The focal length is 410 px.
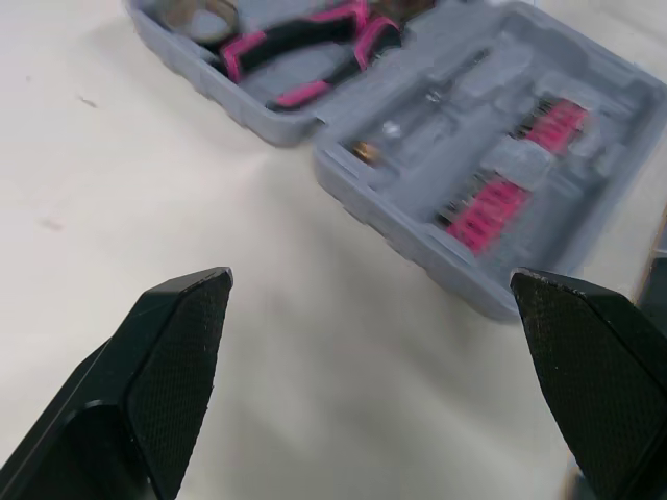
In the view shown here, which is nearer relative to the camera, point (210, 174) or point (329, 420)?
point (329, 420)

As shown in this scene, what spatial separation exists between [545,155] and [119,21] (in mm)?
237

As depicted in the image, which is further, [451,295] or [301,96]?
[301,96]

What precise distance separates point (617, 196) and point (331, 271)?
0.14m

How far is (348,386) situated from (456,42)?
0.667 feet

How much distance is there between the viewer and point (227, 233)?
171mm

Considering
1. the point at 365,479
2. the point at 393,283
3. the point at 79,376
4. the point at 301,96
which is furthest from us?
the point at 301,96

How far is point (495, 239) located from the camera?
0.18 metres

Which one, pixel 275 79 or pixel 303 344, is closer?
pixel 303 344

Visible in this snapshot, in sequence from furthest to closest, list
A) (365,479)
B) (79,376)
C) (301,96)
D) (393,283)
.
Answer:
(301,96), (393,283), (365,479), (79,376)

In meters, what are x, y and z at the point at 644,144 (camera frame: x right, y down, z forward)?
(0.166, -0.056, 0.218)

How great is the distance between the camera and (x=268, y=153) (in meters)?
0.19

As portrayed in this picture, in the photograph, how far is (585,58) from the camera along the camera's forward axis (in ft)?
0.83

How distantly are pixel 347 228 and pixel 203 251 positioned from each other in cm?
6.1

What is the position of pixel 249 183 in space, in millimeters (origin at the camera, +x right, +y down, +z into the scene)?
(-38, -29, 185)

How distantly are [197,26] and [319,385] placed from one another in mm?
196

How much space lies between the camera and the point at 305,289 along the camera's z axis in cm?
16.3

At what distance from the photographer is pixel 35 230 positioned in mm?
160

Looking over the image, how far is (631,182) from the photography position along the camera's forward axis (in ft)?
0.66

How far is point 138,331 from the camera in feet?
0.22

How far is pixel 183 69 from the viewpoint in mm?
204

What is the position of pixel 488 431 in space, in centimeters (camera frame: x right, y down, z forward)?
(5.5, 6.5, 14.6)

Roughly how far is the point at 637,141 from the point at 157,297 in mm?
254
